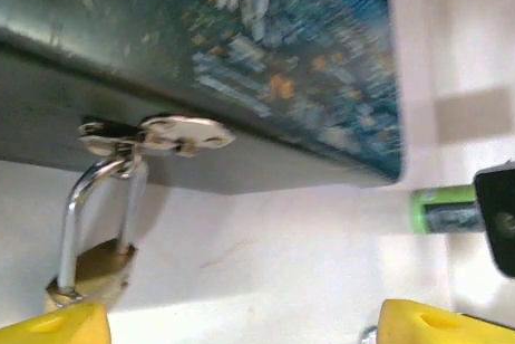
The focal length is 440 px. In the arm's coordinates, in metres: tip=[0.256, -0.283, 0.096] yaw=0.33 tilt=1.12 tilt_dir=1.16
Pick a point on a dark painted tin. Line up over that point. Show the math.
Dark painted tin: at (246, 16)
Going straight down, the gripper lands at: (41, 305)
Error right in the picture ≈ -0.006 m, after correcting for the viewing angle (in raw pixels, the point is right of the landing spot)
Error up in the picture ≈ 0.068 m
Picture right, in the arm's axes = (cos(yaw), sin(yaw)) = (cos(0.33), sin(0.33)) = (0.946, 0.324)
Picture up, in the arm's axes = (-sin(yaw), cos(yaw)) = (-0.324, 0.946)
Move = error right * picture right + error up * picture up = -0.006 * (0.946, 0.324) + 0.068 * (-0.324, 0.946) = (-0.028, 0.062) m
Target = tip + move = (0.256, -0.283) + (-0.028, 0.062) = (0.228, -0.221) m
Distance to move = sqrt((-0.028)^2 + 0.062^2) = 0.068 m
Lined up to begin with (within 0.02 m)? 0.068 >= 0.02, so no
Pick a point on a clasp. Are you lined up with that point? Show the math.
Clasp: at (157, 133)
Going straight down, the gripper lands at: (41, 305)
Error right in the picture ≈ -0.021 m, after correcting for the viewing angle (in raw pixels, the point is right of the landing spot)
Error up in the picture ≈ 0.039 m
Picture right, in the arm's axes = (cos(yaw), sin(yaw)) = (cos(0.33), sin(0.33)) = (0.946, 0.324)
Picture up, in the arm's axes = (-sin(yaw), cos(yaw)) = (-0.324, 0.946)
Move = error right * picture right + error up * picture up = -0.021 * (0.946, 0.324) + 0.039 * (-0.324, 0.946) = (-0.033, 0.030) m
Target = tip + move = (0.256, -0.283) + (-0.033, 0.030) = (0.223, -0.253) m
Distance to move = sqrt((-0.033)^2 + 0.030^2) = 0.045 m
Lined up (within 0.02 m)? 0.045 >= 0.02, so no
